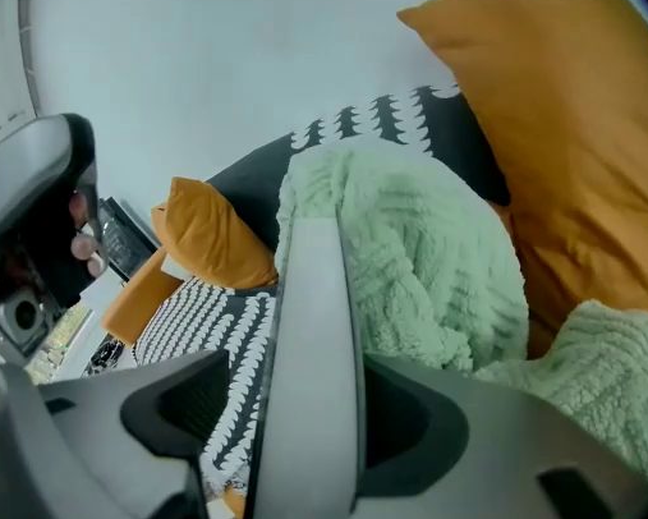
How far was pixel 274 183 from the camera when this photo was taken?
0.417 m

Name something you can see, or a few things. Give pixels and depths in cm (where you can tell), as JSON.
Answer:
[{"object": "book", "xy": [313, 363]}, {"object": "pale-green cushion", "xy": [409, 261], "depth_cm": 13.3}, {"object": "orange cushion", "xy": [575, 133]}]

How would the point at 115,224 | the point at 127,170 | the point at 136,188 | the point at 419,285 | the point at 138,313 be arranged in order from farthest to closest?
the point at 115,224, the point at 136,188, the point at 127,170, the point at 138,313, the point at 419,285

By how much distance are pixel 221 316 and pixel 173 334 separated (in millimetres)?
231

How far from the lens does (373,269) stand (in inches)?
5.40

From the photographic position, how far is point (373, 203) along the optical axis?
0.148 meters

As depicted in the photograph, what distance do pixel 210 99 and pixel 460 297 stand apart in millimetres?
634

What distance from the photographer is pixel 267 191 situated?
436 millimetres

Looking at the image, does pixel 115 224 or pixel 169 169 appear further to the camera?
pixel 115 224

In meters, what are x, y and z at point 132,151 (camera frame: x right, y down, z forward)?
(-0.899, -0.536, 0.586)

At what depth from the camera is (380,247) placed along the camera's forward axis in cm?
13.9

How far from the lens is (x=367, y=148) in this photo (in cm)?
18.6

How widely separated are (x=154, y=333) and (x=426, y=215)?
87.9 centimetres

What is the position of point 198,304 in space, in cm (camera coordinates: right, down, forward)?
(-40.1, 14.9, 53.7)

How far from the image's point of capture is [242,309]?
17.48 inches

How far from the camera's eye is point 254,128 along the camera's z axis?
40.1cm

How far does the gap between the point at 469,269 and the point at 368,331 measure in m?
0.092

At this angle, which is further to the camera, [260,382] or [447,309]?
[260,382]
